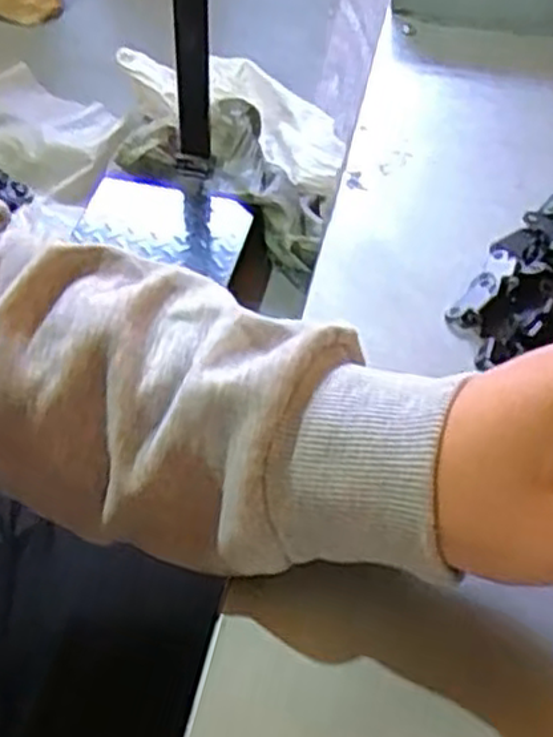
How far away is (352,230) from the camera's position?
45.7 cm

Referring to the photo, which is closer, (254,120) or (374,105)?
(374,105)

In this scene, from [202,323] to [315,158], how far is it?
4.562ft

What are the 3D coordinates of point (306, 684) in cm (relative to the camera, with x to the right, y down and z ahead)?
(1.0, 10.6, 29.3)

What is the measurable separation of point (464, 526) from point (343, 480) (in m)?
0.040

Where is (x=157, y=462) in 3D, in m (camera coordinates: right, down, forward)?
(-0.040, 0.032, 0.291)

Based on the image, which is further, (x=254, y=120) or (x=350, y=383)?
(x=254, y=120)

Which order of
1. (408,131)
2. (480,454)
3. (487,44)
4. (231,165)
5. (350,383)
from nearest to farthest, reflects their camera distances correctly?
(480,454) < (350,383) < (408,131) < (487,44) < (231,165)

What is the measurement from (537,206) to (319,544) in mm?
248

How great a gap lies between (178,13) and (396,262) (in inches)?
46.58

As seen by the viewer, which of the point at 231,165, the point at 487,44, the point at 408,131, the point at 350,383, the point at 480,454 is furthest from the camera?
the point at 231,165

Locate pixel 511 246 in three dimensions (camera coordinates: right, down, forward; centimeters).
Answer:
(11.5, -6.0, 43.4)

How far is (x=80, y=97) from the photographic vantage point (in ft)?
5.940

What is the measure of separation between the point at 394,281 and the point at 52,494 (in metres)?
0.195

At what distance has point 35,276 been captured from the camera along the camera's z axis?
1.052 ft

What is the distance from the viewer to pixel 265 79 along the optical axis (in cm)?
183.8

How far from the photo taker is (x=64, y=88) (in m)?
1.840

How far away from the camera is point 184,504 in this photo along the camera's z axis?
29.8 centimetres

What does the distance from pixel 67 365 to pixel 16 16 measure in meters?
1.964

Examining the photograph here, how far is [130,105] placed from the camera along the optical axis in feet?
5.825

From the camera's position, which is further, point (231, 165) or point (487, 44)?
point (231, 165)

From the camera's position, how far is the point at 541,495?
0.245 m

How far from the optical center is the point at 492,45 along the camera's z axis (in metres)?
0.582
